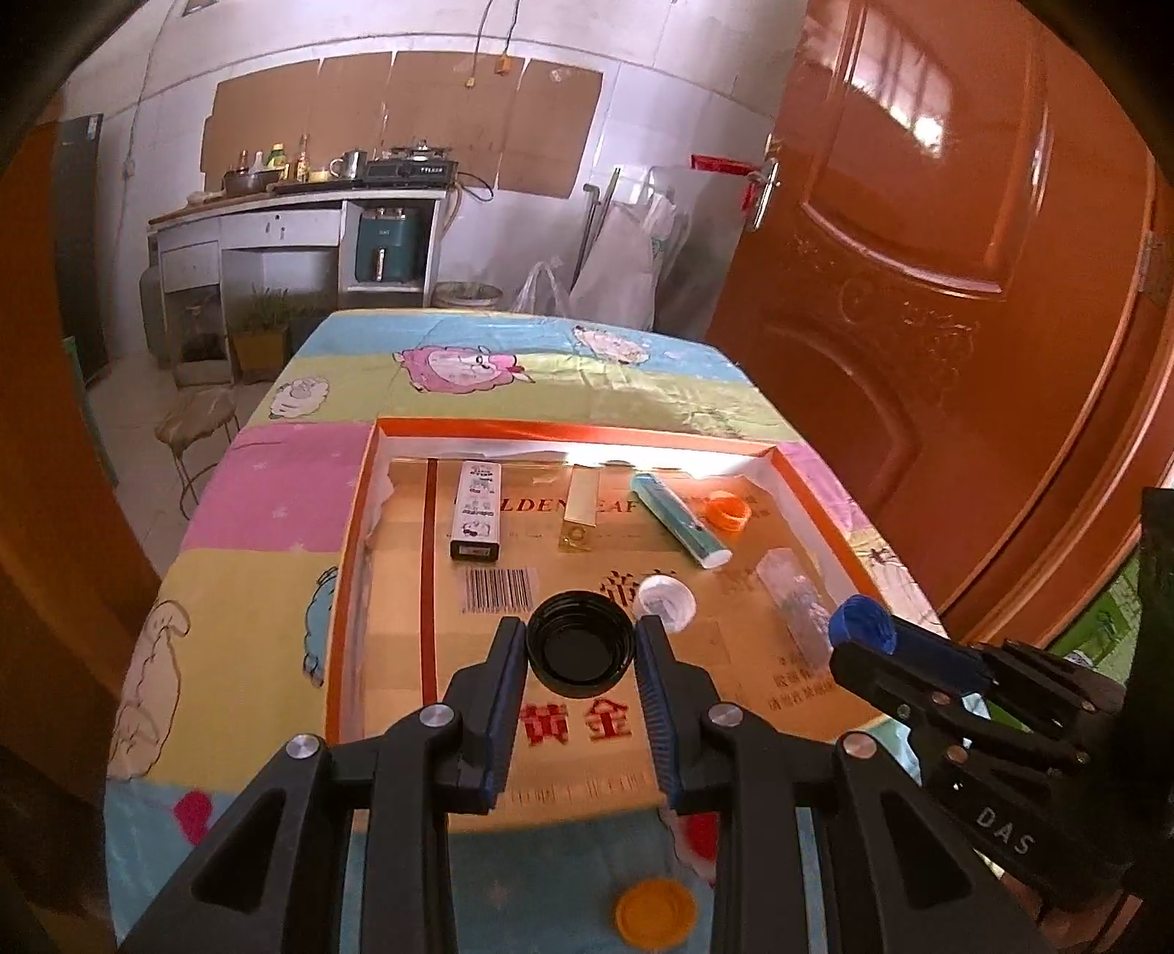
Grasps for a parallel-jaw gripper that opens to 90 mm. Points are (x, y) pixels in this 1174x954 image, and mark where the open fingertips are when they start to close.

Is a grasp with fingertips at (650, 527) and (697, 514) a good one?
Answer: Yes

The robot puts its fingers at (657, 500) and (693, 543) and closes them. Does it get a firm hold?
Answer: No

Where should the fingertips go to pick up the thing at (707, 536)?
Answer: [[649, 532], [704, 520]]

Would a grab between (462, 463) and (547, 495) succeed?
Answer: No

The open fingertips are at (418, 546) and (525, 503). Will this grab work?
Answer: Yes

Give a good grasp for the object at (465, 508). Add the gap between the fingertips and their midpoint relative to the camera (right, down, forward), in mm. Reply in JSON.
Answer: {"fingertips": [[437, 506], [517, 513]], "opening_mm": 46, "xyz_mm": [-60, -2, 251]}

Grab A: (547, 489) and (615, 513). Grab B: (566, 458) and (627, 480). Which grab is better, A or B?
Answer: A

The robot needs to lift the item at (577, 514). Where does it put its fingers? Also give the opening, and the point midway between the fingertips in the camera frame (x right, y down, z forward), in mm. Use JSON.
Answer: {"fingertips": [[547, 501], [610, 514]], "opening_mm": 38, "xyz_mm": [-2, -3, 269]}

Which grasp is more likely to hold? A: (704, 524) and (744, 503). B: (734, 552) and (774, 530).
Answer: A

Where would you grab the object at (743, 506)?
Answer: [[693, 495], [758, 531]]

